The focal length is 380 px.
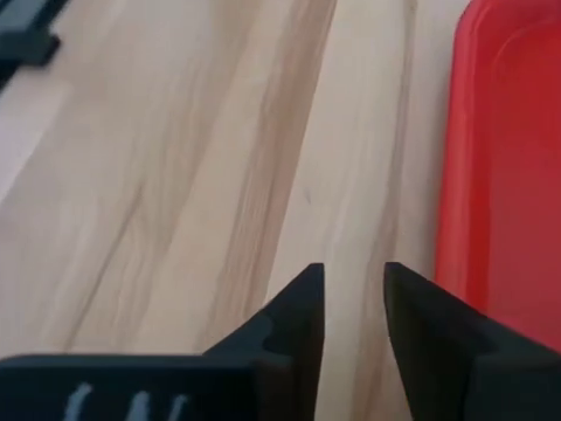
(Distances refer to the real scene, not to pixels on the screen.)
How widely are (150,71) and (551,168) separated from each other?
215mm

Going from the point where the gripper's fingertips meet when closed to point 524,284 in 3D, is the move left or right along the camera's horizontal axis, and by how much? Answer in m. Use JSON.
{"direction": "right", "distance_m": 0.065}

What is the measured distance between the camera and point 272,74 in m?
0.207

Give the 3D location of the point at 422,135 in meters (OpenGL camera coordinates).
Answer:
(0.065, 0.035, -0.167)

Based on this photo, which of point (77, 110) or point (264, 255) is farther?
point (77, 110)

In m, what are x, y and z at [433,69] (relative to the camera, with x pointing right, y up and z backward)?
(0.078, 0.072, -0.185)

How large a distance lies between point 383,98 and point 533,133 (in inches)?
2.71

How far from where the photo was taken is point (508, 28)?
0.175 meters

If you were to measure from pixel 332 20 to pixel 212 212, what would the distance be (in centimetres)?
13.6

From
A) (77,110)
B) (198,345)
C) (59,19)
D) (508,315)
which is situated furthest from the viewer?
(59,19)

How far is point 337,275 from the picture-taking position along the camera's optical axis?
145 millimetres

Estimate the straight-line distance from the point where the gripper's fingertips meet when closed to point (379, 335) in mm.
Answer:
38

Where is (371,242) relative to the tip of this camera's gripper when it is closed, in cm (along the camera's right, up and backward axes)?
(1.5, 0.6, -4.1)

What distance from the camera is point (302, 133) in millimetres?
183

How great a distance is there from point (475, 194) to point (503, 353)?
0.333 ft

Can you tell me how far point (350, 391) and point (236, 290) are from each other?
5.7 cm

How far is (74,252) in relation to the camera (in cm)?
17.8

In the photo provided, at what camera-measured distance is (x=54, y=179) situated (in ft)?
0.663

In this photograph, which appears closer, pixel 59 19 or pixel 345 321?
pixel 345 321

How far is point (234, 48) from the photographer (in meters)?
0.224

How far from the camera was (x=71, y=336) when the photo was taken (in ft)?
0.520

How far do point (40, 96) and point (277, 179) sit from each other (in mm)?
165

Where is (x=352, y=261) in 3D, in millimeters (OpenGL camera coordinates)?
(29, -20, -147)

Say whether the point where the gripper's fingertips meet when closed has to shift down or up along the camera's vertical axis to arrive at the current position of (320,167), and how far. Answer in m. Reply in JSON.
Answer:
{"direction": "up", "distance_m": 0.038}

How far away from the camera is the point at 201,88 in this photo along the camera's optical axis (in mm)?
213

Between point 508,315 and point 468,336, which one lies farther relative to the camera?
point 508,315

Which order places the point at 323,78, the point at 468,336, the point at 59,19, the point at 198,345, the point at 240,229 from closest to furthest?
the point at 468,336
the point at 198,345
the point at 240,229
the point at 323,78
the point at 59,19
